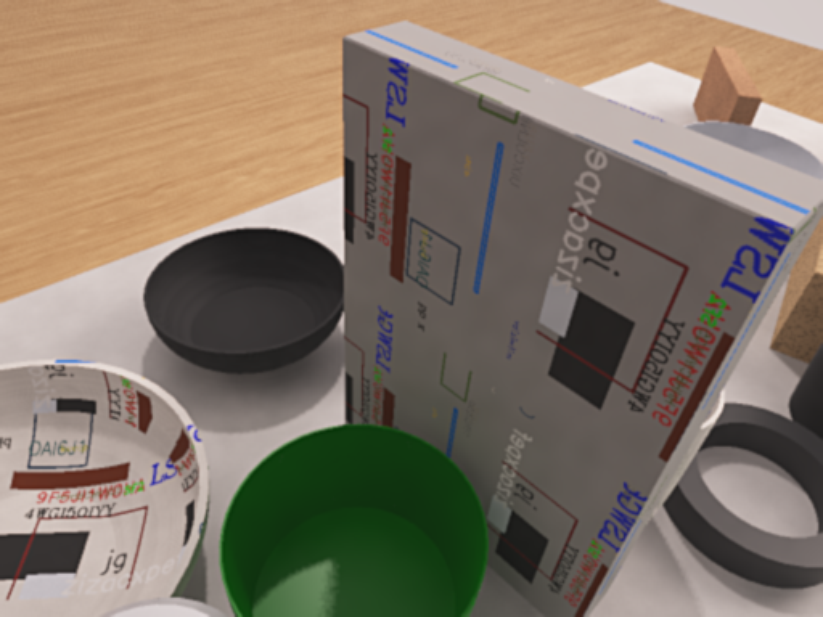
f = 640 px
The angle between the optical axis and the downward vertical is 49 deg.
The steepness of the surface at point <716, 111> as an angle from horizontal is 90 deg.
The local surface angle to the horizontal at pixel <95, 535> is 0 deg.
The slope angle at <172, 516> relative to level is 36 deg.
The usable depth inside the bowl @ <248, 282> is 4 centimeters.
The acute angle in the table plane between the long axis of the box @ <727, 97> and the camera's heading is 8 deg.
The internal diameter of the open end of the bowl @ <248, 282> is 13 centimeters.
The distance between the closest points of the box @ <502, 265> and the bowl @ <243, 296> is 5 centimeters.
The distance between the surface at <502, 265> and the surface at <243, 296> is 29 centimeters.
